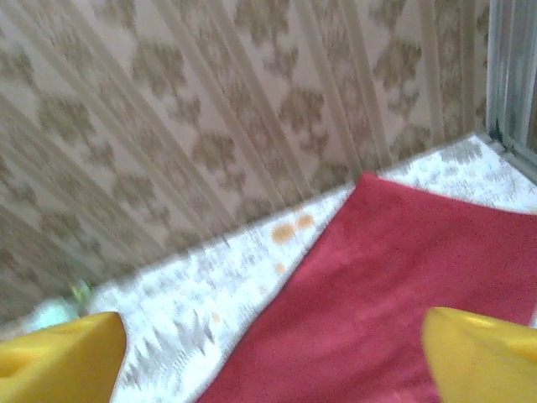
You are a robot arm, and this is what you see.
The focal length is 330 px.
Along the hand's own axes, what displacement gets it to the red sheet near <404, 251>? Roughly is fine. Move the gripper 7 in right, 7 in down and 11 in forward.
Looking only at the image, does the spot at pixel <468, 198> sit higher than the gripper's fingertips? Yes.
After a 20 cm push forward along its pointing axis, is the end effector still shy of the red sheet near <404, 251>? Yes
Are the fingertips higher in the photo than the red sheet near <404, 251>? No.
